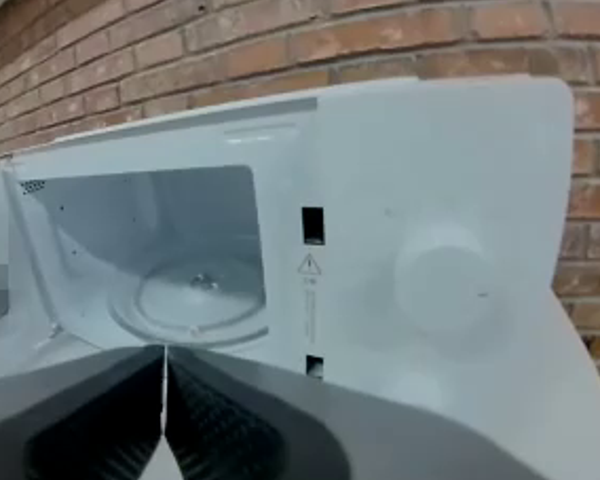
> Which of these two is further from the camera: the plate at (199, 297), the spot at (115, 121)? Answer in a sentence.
I'd go with the spot at (115, 121).
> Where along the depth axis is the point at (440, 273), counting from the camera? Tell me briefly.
14.1 cm, roughly.
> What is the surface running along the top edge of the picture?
It is a brick wall.
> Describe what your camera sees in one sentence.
An open white microwave with a round turntable inside stands in front of a brick wall, with dark gripper fingers at the bottom of the view.
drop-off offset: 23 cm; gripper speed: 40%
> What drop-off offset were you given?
23 cm
